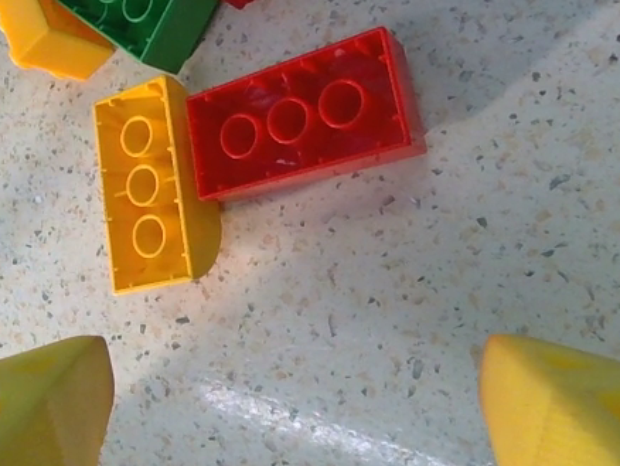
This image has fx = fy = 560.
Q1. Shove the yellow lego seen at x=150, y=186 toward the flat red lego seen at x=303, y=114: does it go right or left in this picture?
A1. right

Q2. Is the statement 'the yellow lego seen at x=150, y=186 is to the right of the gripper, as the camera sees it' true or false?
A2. false

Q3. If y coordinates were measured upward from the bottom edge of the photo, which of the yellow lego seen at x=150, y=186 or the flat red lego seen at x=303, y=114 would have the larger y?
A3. the flat red lego

